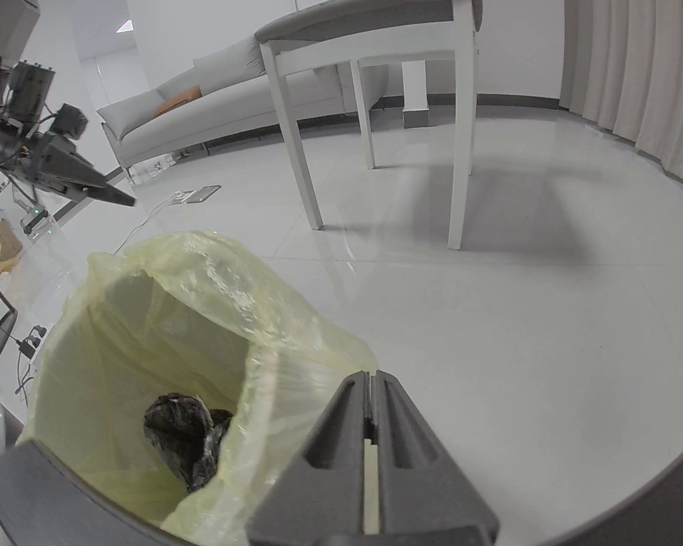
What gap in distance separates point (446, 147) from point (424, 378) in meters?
0.899

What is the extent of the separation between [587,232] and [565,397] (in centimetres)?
40.5

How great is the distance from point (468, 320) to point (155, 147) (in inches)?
93.43

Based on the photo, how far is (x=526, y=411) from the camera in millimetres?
232

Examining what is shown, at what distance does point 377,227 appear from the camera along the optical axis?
1.820 feet

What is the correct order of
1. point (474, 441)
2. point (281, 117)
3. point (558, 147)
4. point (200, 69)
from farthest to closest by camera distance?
point (200, 69) → point (558, 147) → point (281, 117) → point (474, 441)

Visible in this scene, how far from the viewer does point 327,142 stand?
1167 millimetres

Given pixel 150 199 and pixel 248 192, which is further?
pixel 150 199

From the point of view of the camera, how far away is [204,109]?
1.266 metres

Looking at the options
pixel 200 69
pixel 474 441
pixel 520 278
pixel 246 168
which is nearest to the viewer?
pixel 474 441

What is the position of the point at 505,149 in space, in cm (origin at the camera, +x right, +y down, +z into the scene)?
(64.2, -47.9, 76.0)

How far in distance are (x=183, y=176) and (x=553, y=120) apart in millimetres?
2404

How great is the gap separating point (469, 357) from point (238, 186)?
3.318ft

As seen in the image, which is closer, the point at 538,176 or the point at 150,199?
the point at 538,176

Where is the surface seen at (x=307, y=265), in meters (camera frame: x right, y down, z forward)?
(-0.070, -0.014, 0.512)

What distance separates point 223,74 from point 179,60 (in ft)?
2.776

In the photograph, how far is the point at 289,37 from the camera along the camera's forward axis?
0.311 meters

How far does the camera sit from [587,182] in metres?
0.516

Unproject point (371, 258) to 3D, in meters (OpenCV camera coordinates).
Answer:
(0.059, -0.028, 0.487)

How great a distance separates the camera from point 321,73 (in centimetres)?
96.9

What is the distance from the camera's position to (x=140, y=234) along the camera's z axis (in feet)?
2.822

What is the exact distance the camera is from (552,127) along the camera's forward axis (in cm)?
91.1
